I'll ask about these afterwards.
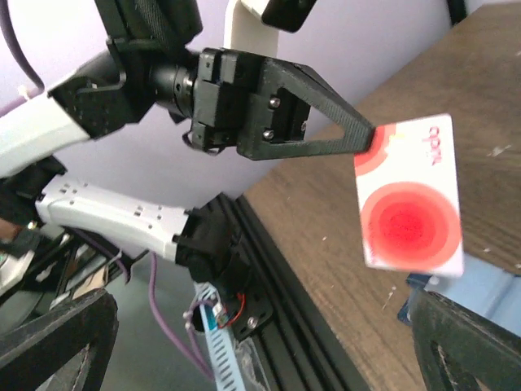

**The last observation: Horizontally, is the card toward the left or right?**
Right.

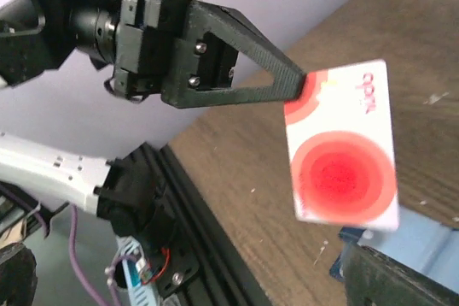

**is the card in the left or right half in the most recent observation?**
Right.

